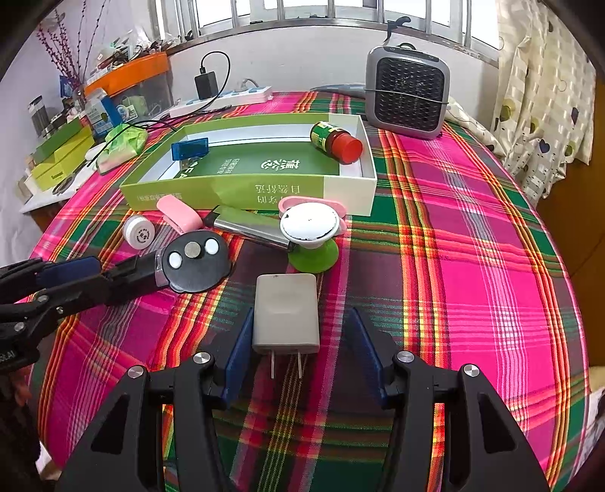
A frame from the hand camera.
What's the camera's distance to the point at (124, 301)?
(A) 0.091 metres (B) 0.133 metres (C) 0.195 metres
B
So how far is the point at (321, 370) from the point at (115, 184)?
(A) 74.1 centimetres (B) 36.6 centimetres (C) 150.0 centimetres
B
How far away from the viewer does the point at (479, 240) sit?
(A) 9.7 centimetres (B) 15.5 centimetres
B
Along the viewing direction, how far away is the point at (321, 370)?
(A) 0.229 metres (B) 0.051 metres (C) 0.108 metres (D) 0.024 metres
C
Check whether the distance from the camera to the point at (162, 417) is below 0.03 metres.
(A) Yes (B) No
B
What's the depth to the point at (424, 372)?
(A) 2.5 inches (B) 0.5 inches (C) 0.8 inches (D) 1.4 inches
A
